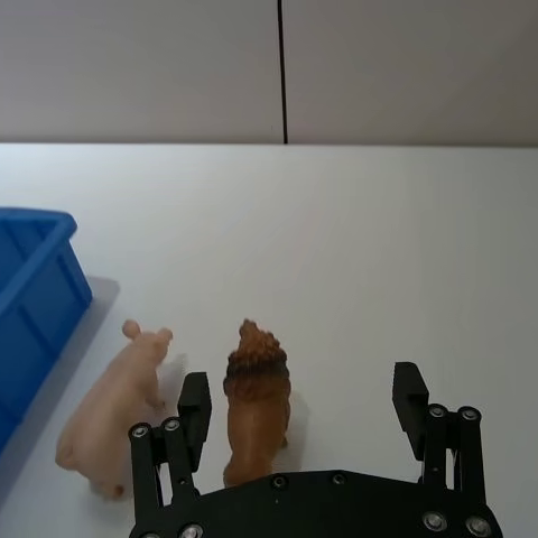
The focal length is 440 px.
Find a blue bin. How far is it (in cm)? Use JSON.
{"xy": [10, 286], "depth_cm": 25.0}
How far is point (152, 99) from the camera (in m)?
0.500
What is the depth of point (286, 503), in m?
0.105
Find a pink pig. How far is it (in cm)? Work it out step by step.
Position in the image: (92, 447)
Edge pixels: (85, 476), (154, 333)
Size in pixels = √((154 − 85)² + (476 − 333)²) = 159 px
Real size ≈ 8.0 cm
Depth = focal length × real size ÷ size in pixels = 440 × 8.0 ÷ 159 = 22.1 cm
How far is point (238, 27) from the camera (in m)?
0.442
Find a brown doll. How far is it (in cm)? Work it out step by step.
Position in the image: (257, 383)
Edge pixels: (229, 403), (288, 402)
Size in pixels = √((288 − 229)² + (403 − 402)²) = 59 px
Real size ≈ 2.9 cm
Depth = focal length × real size ÷ size in pixels = 440 × 2.9 ÷ 59 = 21.6 cm
